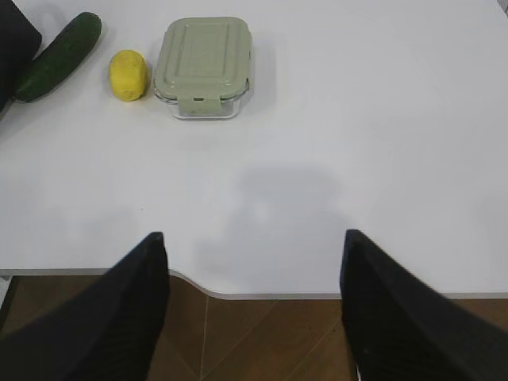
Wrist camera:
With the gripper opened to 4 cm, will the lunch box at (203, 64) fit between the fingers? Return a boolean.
False
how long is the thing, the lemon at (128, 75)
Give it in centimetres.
~6.5 cm
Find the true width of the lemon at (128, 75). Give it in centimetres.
~4.6 cm
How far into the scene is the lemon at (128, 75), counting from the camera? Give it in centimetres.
~46.4 cm
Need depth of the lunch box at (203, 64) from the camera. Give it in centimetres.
~43.3 cm
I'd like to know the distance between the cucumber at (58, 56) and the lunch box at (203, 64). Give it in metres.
~0.205 m
